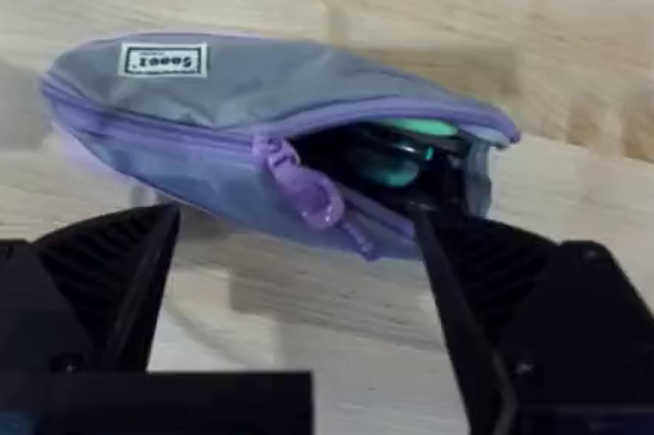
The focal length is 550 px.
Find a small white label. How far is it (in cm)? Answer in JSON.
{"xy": [148, 61], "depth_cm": 25.1}
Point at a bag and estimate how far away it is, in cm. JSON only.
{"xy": [188, 106], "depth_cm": 22.2}
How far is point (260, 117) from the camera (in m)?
0.22
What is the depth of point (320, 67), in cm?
24.1
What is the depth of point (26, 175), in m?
0.31
